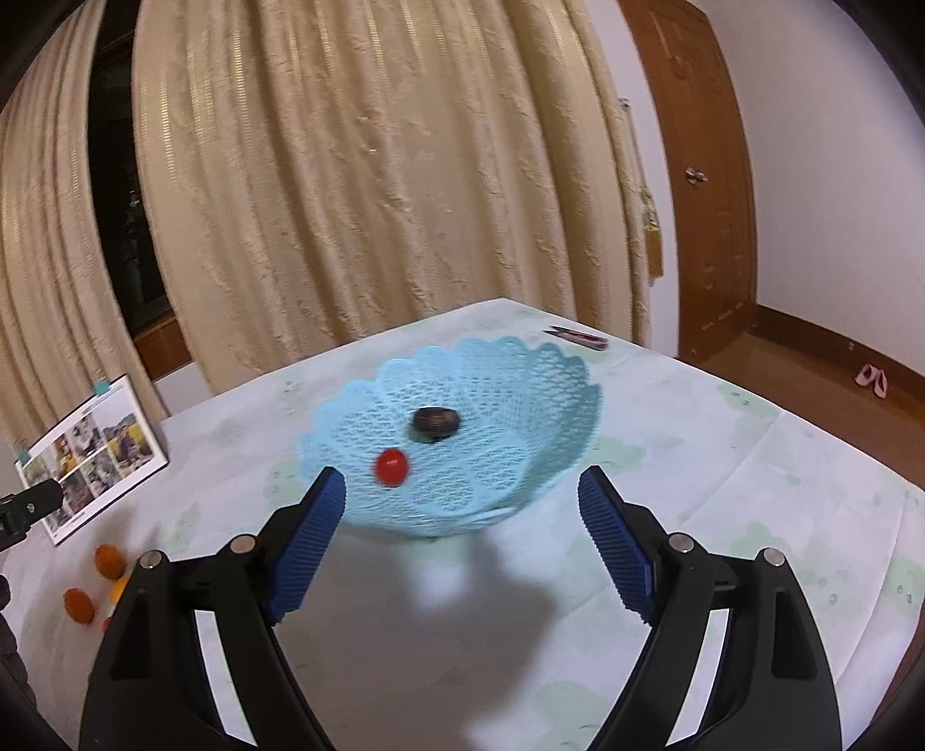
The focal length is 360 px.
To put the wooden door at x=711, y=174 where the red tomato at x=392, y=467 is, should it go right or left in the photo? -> left
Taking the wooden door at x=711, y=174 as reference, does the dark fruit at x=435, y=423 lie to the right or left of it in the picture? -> left
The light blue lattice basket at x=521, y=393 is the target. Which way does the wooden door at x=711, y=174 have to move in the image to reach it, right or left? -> left
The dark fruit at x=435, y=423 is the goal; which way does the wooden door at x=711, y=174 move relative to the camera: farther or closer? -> closer
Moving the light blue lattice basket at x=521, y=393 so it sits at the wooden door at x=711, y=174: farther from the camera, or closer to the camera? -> farther
